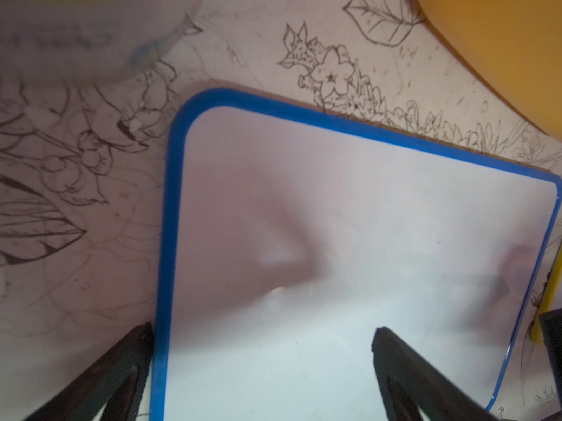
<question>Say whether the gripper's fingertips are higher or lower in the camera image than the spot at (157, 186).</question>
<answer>Lower.</answer>
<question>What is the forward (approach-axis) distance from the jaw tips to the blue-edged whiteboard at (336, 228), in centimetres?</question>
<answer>Roughly 4.0 cm.</answer>
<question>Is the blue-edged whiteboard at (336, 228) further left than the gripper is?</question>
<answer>No.</answer>
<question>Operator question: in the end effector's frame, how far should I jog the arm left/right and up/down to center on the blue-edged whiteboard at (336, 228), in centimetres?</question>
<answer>Right 3.7 cm and up 2.4 cm.</answer>
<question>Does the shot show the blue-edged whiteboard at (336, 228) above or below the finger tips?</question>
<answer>Above.</answer>
